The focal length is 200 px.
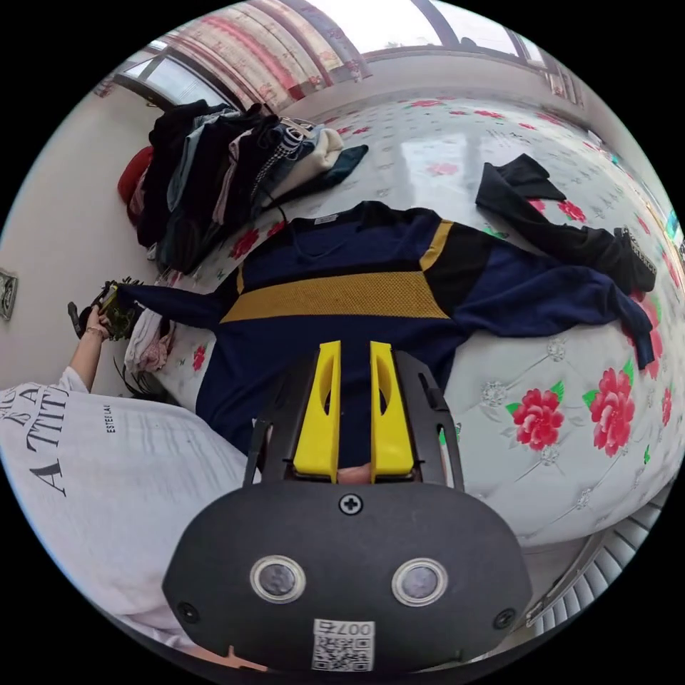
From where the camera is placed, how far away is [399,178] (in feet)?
1.441

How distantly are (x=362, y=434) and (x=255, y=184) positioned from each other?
0.821m

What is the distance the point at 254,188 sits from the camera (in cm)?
54.8

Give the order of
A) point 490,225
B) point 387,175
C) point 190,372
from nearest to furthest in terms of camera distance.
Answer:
point 490,225, point 387,175, point 190,372

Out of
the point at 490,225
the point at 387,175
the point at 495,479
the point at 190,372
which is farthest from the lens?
the point at 190,372

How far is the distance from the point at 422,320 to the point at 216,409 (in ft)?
1.770

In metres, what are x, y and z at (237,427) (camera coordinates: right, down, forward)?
(-0.243, 0.190, 0.419)

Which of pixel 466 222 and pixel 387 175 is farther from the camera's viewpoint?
pixel 387 175

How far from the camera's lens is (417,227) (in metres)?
0.350

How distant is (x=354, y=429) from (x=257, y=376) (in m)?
0.251

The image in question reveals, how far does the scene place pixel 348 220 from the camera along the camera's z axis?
459mm

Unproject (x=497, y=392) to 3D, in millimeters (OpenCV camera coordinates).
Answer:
(233, 67, 239)

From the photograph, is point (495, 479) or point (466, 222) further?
point (466, 222)

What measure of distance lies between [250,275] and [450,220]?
22.14 inches

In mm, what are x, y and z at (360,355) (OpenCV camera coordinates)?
(35, 14, 340)

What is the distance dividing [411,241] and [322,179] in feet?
1.443

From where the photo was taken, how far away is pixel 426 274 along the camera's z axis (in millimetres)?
328

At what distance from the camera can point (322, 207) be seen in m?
0.531

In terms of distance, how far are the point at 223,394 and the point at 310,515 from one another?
0.523 metres

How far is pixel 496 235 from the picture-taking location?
28.9 cm

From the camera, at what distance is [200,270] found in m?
0.852

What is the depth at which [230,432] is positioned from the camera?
16.72 inches

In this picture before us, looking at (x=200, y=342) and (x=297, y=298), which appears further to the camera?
(x=200, y=342)
